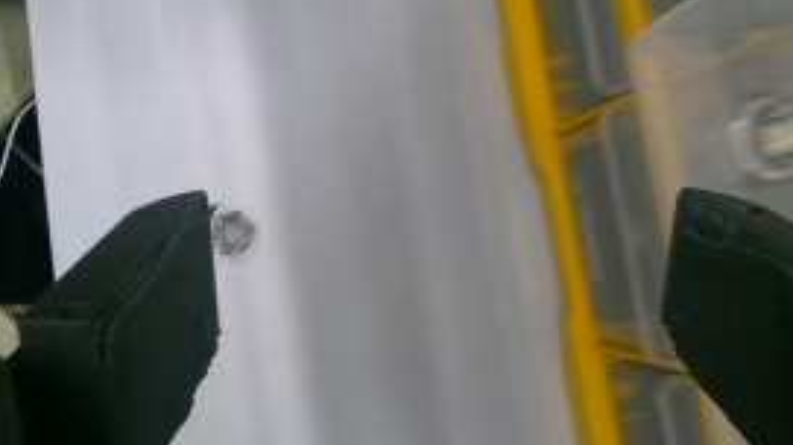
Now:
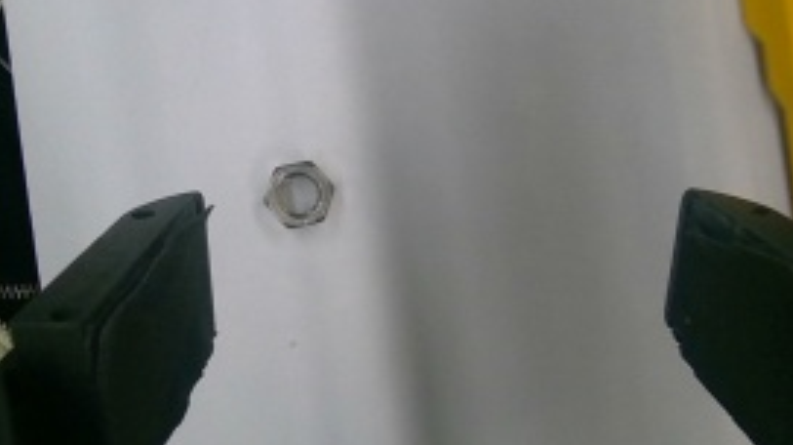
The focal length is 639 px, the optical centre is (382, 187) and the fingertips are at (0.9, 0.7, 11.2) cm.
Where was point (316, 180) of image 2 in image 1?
[241, 223]
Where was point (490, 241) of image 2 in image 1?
[360, 264]
